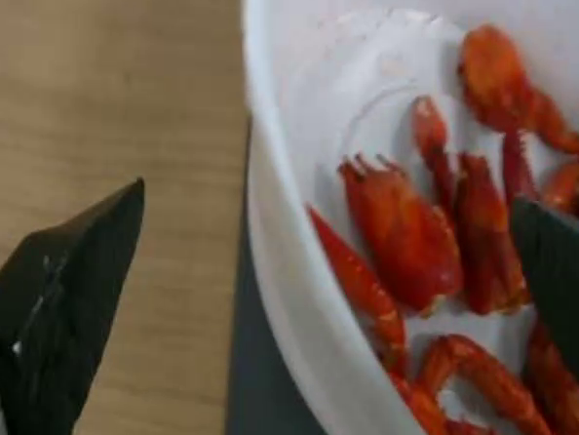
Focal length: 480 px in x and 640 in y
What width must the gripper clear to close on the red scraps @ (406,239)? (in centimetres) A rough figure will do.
Roughly 3 centimetres.
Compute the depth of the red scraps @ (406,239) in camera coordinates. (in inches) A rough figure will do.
7 inches, roughly.
